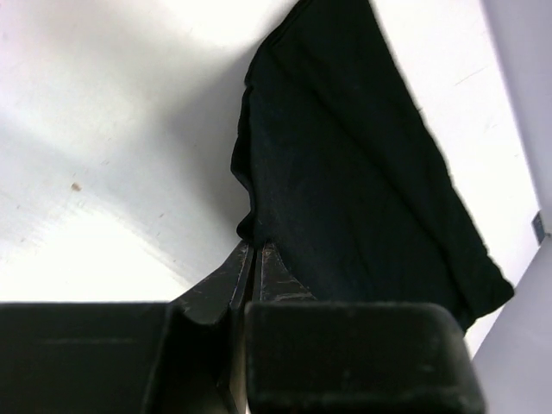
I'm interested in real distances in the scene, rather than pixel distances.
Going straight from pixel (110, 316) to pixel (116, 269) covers twenty-nine centimetres.
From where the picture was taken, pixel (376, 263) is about forty-seven centimetres away.
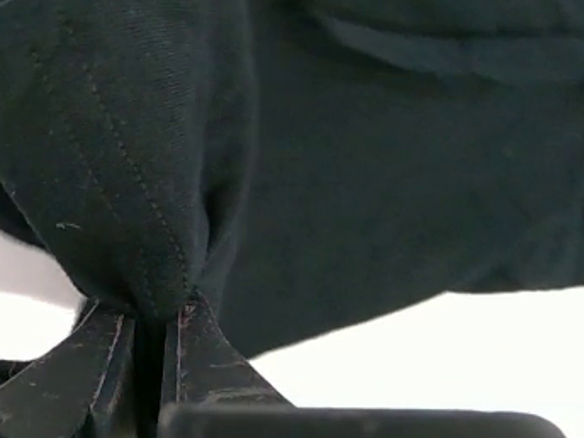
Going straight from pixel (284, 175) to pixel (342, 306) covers eight centimetres.
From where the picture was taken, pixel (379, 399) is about thirty-eight centimetres away.
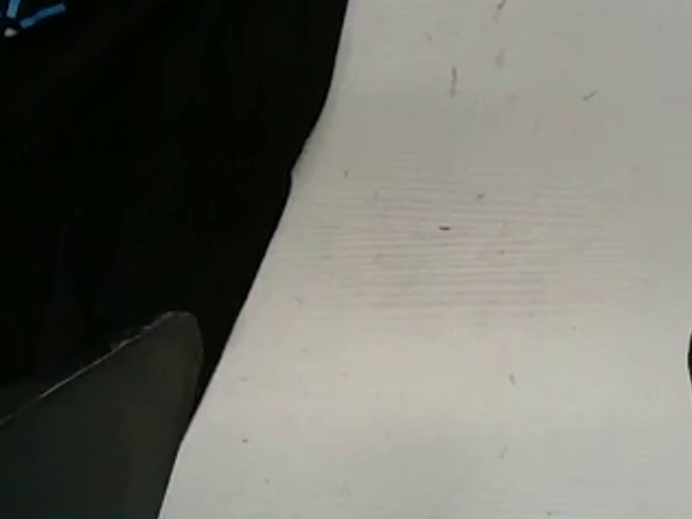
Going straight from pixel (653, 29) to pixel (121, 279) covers twenty-seven centimetres.
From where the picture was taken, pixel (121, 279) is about thirty-eight centimetres away.
